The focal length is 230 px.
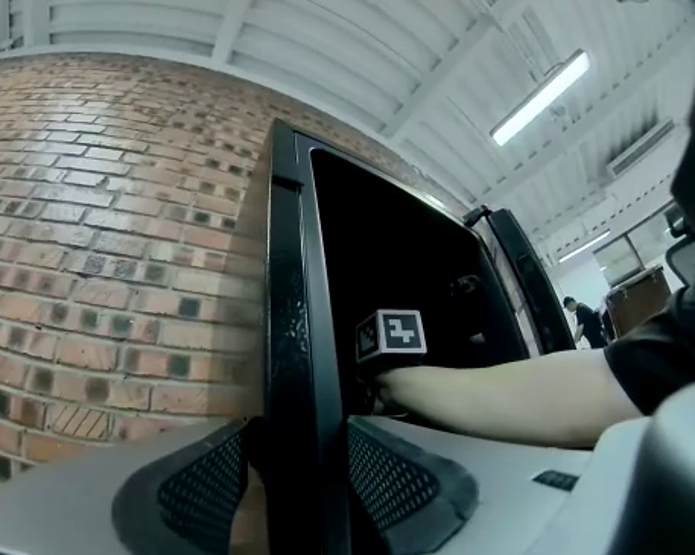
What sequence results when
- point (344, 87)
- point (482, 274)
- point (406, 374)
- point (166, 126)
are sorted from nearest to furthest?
point (406, 374), point (482, 274), point (166, 126), point (344, 87)

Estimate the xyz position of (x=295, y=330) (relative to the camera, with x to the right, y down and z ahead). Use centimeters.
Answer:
(-2.5, 2.6, 10.7)

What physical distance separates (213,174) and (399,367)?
2.243ft

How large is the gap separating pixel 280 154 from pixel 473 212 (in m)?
0.345

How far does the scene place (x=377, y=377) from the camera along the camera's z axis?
0.319 m

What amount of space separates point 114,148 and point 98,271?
428 millimetres

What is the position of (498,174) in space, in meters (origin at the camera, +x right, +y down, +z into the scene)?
(1.795, -1.215, 2.465)

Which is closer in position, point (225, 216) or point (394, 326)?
point (394, 326)

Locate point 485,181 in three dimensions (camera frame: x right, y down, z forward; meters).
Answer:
(1.665, -1.138, 2.547)

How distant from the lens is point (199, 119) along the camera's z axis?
0.662 metres

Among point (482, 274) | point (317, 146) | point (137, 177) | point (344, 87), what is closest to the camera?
point (317, 146)

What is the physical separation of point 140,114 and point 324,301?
0.991 meters

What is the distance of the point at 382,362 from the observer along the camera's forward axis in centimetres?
30.5

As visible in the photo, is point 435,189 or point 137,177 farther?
point 435,189

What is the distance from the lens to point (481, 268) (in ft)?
1.166

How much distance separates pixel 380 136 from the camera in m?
1.789

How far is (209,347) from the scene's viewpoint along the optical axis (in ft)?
1.198

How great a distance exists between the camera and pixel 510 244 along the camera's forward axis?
33.8cm

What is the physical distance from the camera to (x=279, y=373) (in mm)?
96

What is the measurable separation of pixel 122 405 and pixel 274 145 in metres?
0.441

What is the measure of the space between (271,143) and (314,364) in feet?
0.516

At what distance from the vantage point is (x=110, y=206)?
1.147 ft

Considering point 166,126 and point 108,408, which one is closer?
point 108,408
